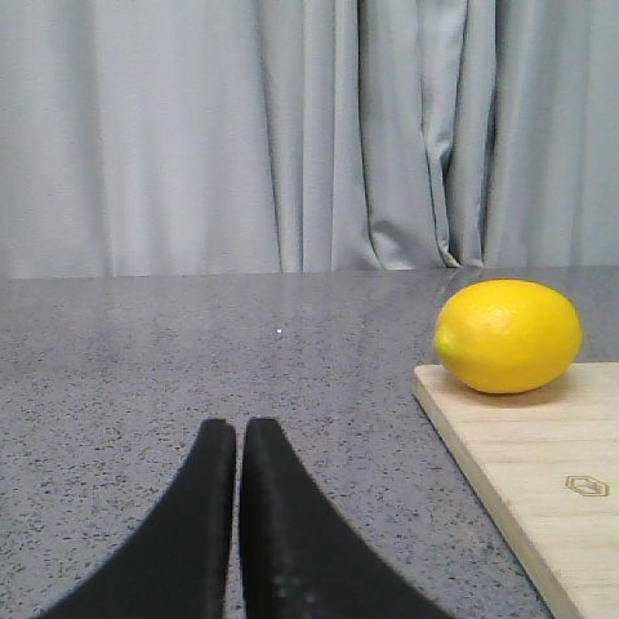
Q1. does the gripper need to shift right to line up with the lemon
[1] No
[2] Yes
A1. [2]

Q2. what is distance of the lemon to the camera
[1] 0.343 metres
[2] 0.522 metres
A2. [1]

